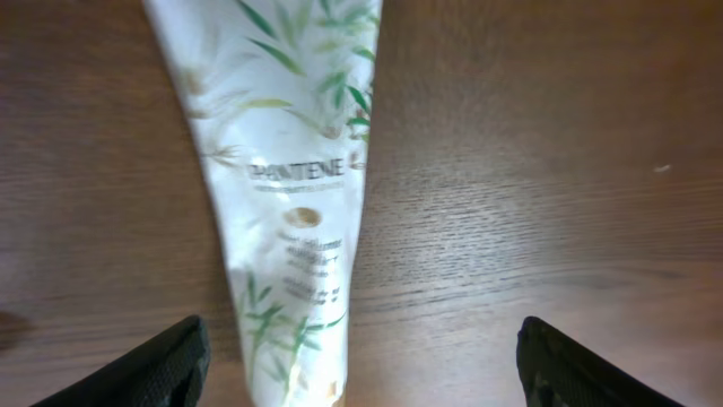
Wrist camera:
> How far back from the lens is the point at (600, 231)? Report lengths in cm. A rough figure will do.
Its depth is about 22 centimeters.
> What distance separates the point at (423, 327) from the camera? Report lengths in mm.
Around 230 millimeters.
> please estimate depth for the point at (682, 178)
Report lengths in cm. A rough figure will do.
Its depth is about 22 centimeters.
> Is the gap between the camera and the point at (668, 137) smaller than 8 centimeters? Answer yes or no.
no
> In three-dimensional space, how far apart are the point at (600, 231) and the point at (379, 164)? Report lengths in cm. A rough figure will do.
Around 15 centimeters, point to point.
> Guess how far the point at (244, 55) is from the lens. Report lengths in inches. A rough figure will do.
Around 5 inches.
